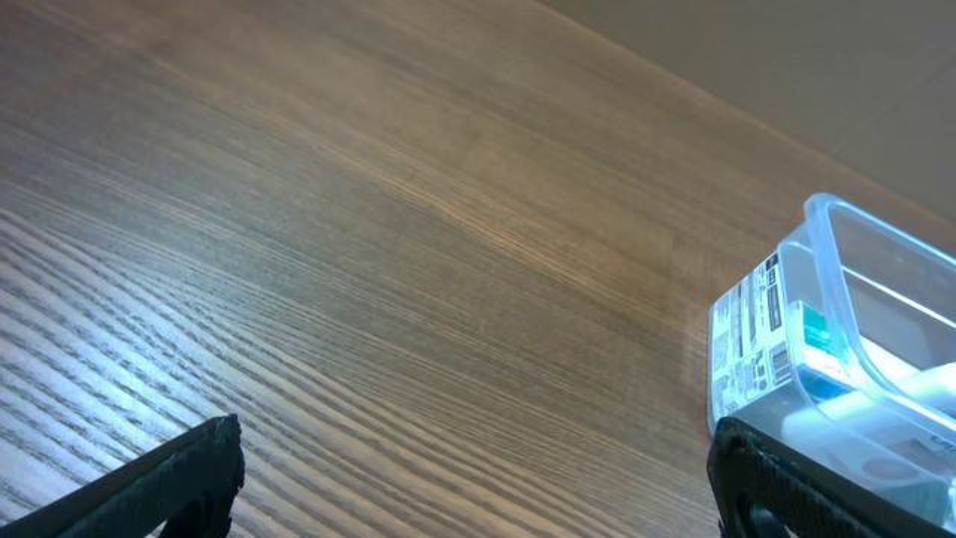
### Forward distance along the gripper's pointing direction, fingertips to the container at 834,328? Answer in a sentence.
In the pointing direction, the distance still to close between the jaws and the container at 834,328 is 0.099 metres.

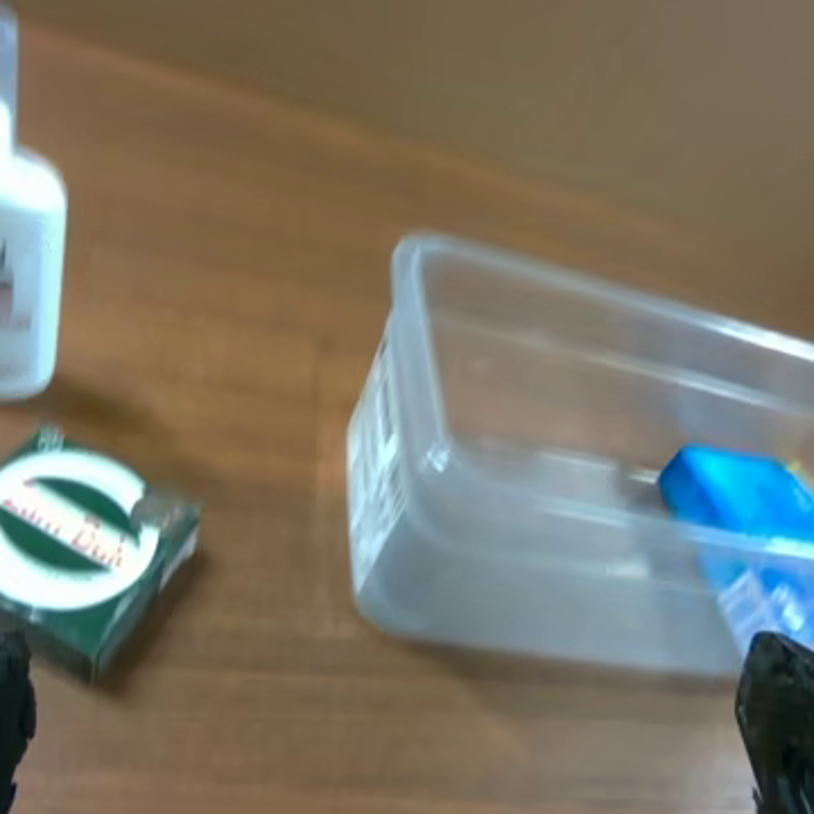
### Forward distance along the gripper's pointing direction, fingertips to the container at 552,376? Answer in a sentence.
In the pointing direction, the distance still to close between the jaws and the container at 552,376 is 0.248 metres.

